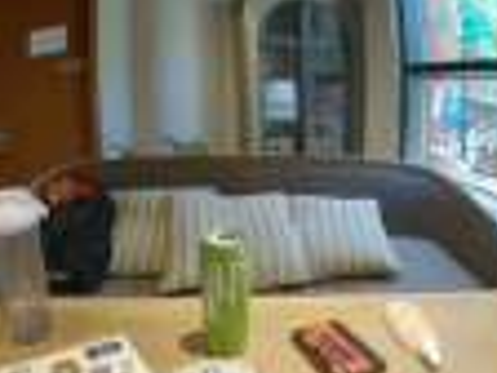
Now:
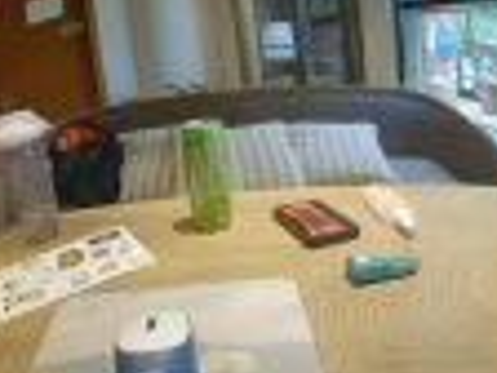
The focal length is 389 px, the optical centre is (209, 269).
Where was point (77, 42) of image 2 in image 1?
[77, 80]
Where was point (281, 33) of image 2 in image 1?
[284, 91]
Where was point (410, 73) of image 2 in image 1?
[412, 140]
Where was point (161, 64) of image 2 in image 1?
[159, 113]
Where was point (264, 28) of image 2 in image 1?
[267, 85]
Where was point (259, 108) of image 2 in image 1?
[260, 177]
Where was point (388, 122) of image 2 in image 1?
[391, 198]
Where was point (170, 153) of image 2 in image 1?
[166, 220]
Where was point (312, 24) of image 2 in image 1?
[316, 83]
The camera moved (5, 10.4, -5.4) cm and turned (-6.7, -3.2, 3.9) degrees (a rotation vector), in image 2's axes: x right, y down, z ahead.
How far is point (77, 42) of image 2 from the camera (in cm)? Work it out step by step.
Same point in image 1: (77, 80)
Lens distortion: too large to triangulate
Depth: about 261.3 cm
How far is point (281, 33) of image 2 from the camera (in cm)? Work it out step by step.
Same point in image 1: (284, 91)
Lens distortion: too large to triangulate
Depth: about 226.0 cm
